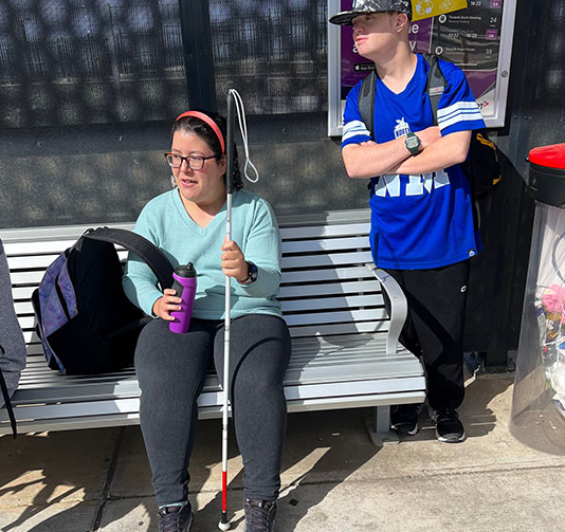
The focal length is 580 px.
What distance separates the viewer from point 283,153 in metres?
3.36

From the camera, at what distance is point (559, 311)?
9.29 feet

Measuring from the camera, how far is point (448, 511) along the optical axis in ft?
8.40

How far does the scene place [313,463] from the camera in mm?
2910

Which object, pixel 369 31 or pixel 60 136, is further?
pixel 60 136

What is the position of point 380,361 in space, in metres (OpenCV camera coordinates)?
(0.47, 0.45, 2.77)

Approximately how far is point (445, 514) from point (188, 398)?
1.23 metres

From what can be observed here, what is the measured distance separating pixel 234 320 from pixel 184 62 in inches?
57.6

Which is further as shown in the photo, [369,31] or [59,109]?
[59,109]

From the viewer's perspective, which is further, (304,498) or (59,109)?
(59,109)

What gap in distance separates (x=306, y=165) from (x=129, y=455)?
1.86m

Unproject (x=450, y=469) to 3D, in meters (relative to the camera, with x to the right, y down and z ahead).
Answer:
(0.82, 0.99, 2.84)

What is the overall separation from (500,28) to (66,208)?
2.62m

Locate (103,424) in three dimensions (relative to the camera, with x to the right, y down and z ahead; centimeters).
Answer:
(-80, 70, 257)

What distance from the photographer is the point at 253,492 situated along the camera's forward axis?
238 centimetres

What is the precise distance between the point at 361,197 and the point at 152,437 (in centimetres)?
186

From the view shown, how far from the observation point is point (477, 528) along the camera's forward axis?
2.46 meters

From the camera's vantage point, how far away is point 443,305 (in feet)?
9.63

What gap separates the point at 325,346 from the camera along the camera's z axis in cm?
304

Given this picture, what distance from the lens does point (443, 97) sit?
2603 millimetres

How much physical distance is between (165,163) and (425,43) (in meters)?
1.58
